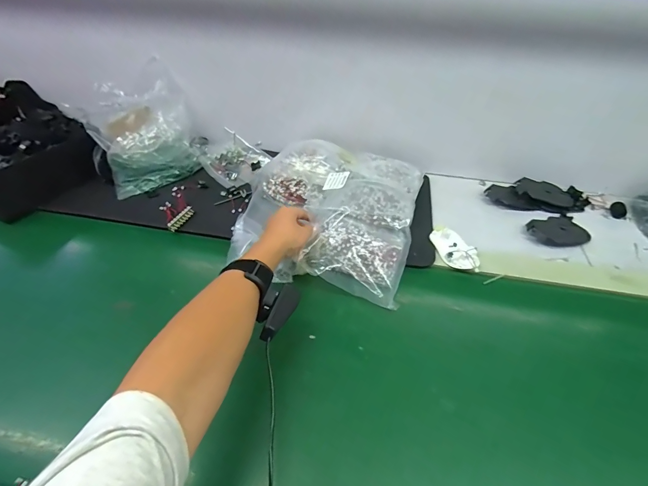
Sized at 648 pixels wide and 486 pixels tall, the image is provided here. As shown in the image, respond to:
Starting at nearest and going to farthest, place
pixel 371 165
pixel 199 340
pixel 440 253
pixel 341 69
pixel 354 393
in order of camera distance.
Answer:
pixel 199 340, pixel 354 393, pixel 440 253, pixel 371 165, pixel 341 69

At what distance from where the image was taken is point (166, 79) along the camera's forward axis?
2.475ft

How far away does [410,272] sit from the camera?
0.569 metres

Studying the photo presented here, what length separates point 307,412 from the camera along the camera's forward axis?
445mm

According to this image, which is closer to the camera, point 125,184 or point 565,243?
point 565,243

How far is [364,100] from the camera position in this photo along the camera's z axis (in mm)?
904

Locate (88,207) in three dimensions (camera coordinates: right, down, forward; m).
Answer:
(-0.514, -0.078, 0.765)

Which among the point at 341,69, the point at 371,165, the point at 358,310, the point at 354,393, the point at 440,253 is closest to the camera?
the point at 354,393

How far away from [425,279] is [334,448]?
0.278m

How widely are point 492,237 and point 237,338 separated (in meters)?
0.507

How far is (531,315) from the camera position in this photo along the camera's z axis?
52.0 centimetres

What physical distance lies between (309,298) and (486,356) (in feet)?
0.872

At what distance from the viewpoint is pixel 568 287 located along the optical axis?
1.844ft

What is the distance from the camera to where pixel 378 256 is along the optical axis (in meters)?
0.539

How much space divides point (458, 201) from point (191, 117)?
616mm

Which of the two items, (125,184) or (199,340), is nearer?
(199,340)

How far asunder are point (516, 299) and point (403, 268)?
6.95 inches

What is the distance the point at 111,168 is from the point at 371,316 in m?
0.583

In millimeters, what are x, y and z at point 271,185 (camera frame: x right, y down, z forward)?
(-102, -113, 688)

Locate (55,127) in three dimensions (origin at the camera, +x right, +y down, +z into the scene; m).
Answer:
(-0.535, -0.230, 0.701)

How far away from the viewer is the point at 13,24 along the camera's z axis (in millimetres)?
848

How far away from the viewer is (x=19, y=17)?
0.828 metres

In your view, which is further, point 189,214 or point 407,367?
point 189,214
